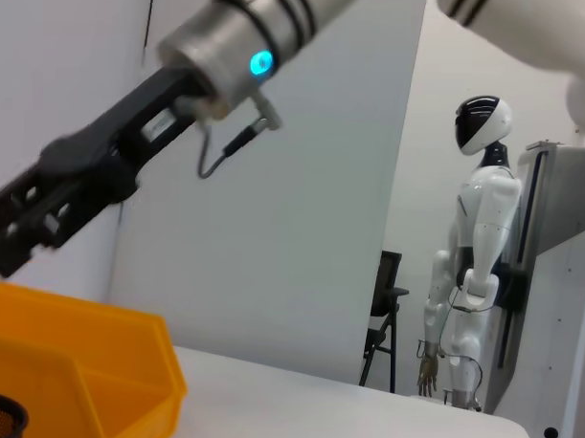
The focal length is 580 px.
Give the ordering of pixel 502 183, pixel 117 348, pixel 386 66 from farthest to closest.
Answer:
pixel 502 183 → pixel 386 66 → pixel 117 348

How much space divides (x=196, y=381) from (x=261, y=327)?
0.168 metres

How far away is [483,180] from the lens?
6.167ft

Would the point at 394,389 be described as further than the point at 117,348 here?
Yes

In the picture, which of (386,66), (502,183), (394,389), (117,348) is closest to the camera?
(117,348)

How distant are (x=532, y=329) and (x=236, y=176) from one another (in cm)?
144.2

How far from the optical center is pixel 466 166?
2.713 m

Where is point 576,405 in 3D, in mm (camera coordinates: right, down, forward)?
(922, 609, 1927)

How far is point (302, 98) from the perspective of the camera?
0.838 metres

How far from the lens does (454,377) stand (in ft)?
5.860

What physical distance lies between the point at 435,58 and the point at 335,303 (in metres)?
2.174

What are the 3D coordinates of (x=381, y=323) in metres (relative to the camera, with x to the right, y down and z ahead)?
(0.402, 0.474, 2.645)

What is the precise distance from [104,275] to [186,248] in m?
0.129

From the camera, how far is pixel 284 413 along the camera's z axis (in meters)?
0.658

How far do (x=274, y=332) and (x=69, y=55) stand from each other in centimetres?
46.2

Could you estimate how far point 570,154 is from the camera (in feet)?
6.252

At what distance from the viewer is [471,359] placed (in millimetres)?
1781

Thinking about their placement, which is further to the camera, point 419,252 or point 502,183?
point 419,252

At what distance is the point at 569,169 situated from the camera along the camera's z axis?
1.903 metres

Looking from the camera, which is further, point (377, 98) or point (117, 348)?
point (377, 98)

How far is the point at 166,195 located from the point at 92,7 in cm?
28.2

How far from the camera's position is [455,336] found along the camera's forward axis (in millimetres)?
1819

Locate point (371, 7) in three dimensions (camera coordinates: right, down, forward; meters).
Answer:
(0.108, -0.294, 0.816)
